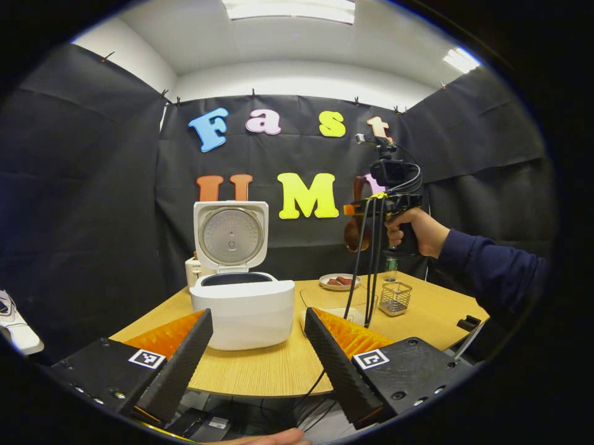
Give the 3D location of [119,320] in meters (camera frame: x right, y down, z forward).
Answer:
(-0.800, 0.533, 0.519)

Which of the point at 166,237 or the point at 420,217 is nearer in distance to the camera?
the point at 420,217

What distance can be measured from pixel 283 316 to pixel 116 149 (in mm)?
1049

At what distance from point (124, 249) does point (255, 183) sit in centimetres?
81.4

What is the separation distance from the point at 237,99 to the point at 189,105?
1.122ft

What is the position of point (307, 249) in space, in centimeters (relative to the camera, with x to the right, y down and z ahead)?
(5.9, 17.0, 109.4)

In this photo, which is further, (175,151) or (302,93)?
(302,93)

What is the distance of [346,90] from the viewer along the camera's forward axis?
1268 mm

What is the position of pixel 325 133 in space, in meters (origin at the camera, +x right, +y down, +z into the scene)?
(0.208, -0.656, 1.159)

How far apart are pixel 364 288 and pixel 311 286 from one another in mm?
243

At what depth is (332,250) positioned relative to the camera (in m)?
1.12

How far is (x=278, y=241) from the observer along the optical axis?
1077mm

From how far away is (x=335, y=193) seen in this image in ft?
3.79

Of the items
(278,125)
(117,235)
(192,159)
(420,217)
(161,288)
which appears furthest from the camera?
(278,125)

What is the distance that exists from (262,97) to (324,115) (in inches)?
17.62

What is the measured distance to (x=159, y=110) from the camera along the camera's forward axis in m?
0.82

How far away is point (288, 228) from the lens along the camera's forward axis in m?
1.09

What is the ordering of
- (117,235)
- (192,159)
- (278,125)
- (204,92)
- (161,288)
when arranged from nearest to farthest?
1. (117,235)
2. (161,288)
3. (192,159)
4. (278,125)
5. (204,92)

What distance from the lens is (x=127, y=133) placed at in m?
0.62

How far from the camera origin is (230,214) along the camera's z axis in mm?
549

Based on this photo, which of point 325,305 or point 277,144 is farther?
point 277,144

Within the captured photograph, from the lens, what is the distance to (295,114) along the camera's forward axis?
1127 millimetres

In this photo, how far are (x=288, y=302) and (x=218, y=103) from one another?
1.37m
